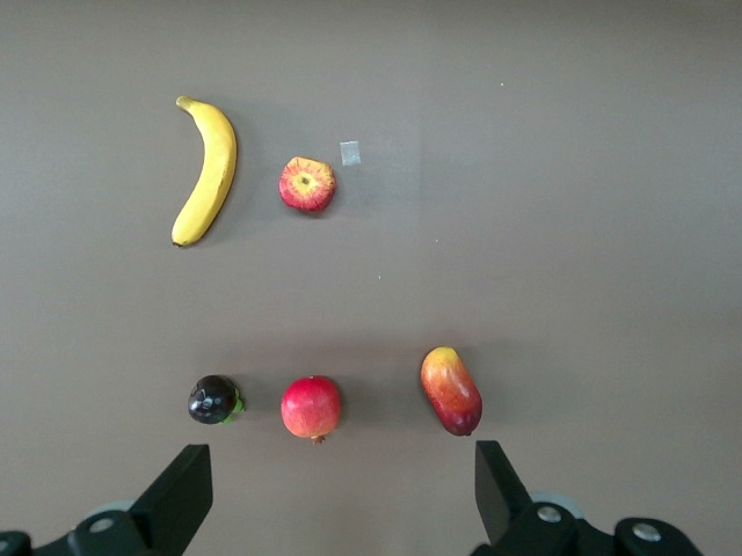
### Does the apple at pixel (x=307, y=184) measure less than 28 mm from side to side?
no

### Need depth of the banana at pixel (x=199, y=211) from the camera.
Somewhere near 570 mm.

